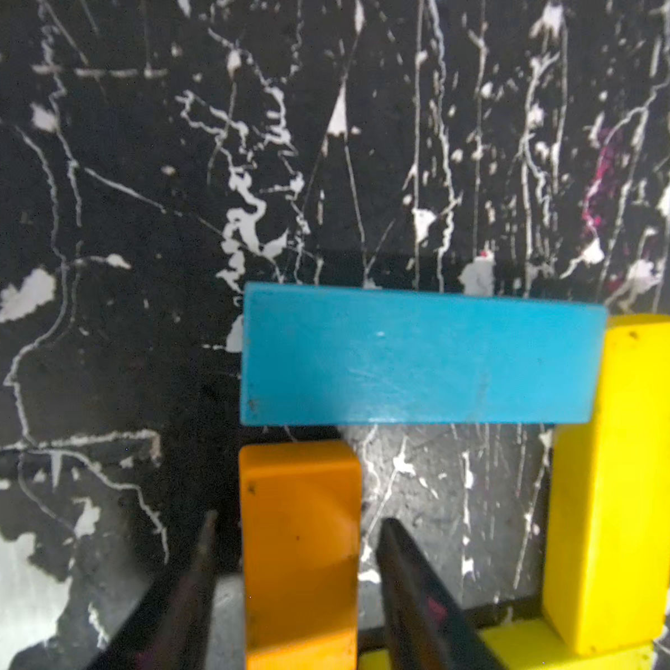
<question>Determine the physical width of the blue block seen at [353, 357]. (Unit: inches) Just the number.</question>
<answer>1.1</answer>
<question>Can you estimate how far the blue block seen at [353, 357] is from the yellow bar seen at [617, 456]? (Unit: inches) Just the number.</question>
<answer>3.0</answer>
